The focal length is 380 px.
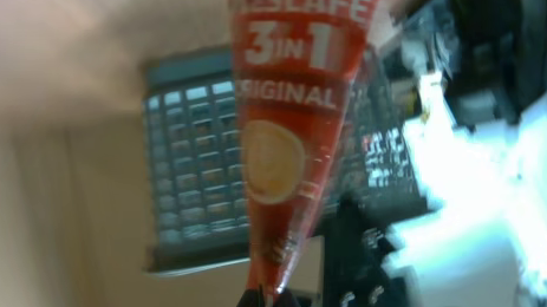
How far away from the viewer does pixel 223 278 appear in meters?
0.925

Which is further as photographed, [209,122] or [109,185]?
[109,185]

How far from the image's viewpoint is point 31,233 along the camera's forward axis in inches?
32.72

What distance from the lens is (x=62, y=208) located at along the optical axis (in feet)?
2.839

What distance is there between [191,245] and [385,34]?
0.417 meters

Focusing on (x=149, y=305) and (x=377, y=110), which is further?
(x=149, y=305)

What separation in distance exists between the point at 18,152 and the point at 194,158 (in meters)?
0.577

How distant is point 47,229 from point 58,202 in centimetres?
6.6

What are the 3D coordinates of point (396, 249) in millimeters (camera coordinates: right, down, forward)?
(120, 94, 372)

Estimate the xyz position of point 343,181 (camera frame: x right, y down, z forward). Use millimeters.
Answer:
(92, 37, 508)

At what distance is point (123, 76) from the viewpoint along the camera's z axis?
1.789ft

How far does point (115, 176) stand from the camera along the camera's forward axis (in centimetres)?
88.1

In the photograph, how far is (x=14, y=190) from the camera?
0.801m

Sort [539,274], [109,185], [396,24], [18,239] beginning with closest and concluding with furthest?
[539,274] → [396,24] → [18,239] → [109,185]

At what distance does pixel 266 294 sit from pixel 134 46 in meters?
0.424

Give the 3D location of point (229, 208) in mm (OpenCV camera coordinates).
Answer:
(-57, 72, 500)

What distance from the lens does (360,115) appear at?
51.9cm

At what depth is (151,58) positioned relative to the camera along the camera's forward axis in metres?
0.495

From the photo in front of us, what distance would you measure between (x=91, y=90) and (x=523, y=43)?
1.840 ft

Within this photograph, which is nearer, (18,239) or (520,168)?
(520,168)

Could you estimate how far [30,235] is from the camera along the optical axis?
0.824 meters

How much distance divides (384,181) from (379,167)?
0.020m

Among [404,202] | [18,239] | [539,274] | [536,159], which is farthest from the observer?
[18,239]
